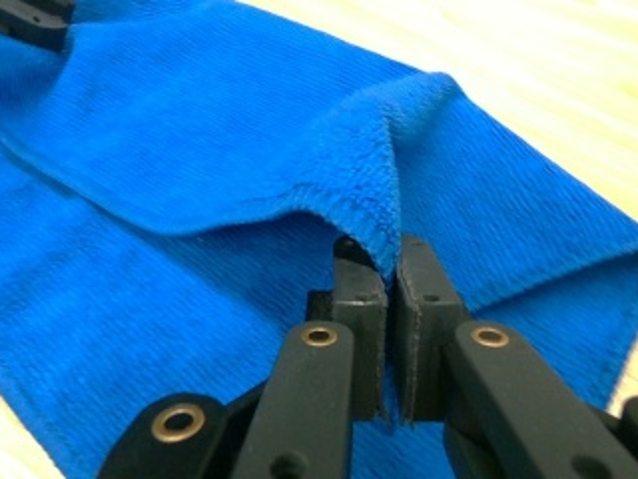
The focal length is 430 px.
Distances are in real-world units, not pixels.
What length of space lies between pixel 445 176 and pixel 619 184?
0.066 meters

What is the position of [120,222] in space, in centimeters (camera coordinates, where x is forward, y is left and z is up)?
(15.4, 6.9, 0.6)

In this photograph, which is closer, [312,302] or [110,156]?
[312,302]

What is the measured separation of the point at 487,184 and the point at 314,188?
5.9cm

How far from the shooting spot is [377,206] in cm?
9.7

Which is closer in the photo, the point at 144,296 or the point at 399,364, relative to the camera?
the point at 399,364

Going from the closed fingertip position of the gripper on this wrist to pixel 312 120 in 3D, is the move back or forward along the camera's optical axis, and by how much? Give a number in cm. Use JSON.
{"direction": "forward", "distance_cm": 5.6}

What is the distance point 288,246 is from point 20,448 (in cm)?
9.1

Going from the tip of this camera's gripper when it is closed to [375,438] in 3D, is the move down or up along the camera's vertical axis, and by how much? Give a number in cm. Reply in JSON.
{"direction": "down", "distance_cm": 3.6}

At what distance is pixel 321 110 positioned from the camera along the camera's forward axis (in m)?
0.170

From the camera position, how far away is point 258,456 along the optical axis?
0.048m

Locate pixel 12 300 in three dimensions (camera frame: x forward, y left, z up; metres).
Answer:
(0.132, 0.090, -0.018)

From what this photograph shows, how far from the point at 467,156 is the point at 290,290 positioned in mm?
74

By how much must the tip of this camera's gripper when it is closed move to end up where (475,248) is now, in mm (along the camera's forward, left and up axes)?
(11, -31, 4)

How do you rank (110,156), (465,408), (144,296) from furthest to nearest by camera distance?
(110,156), (144,296), (465,408)

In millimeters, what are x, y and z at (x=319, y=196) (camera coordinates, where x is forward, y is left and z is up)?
(103, 0, 10)

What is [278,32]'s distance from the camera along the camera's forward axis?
0.192 m

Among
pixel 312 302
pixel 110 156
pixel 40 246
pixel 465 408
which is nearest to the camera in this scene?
pixel 465 408

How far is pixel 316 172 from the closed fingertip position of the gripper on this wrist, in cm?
2.9

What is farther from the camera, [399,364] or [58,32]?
[58,32]

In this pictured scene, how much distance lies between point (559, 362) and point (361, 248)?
0.052 m

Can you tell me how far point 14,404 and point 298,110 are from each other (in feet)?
0.435

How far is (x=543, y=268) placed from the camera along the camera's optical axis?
0.361ft

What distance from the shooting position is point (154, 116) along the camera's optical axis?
0.184 metres

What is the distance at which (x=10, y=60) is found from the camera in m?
0.196

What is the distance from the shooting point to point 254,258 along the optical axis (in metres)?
0.132

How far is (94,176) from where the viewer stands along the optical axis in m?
0.171
